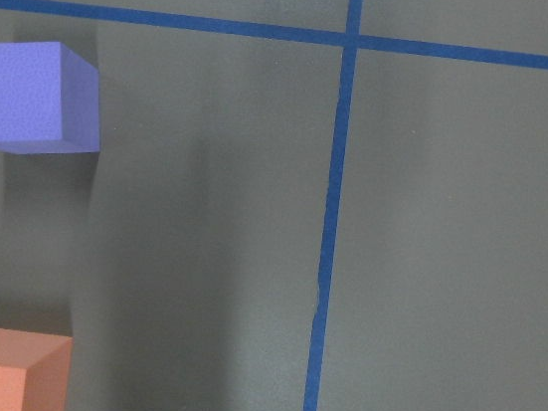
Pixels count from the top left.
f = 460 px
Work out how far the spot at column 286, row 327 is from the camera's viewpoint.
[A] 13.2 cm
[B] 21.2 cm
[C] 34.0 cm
C
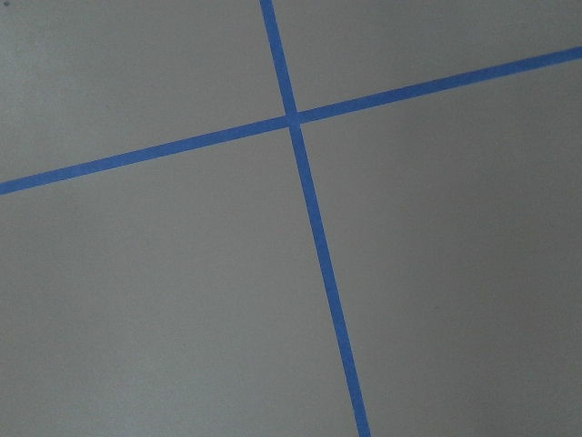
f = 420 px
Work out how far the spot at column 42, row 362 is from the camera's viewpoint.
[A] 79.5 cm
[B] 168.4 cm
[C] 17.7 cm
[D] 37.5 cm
D
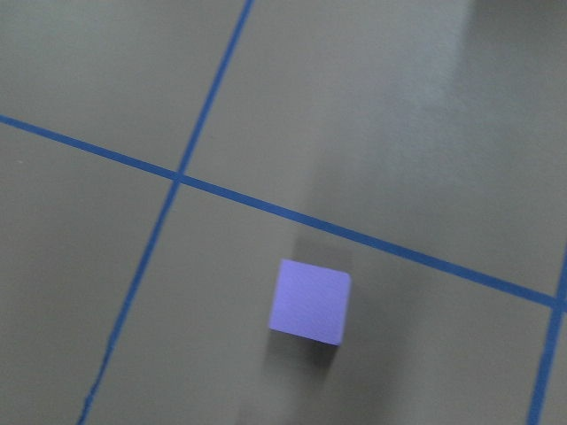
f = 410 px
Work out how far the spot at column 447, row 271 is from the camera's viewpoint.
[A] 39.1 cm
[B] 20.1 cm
A
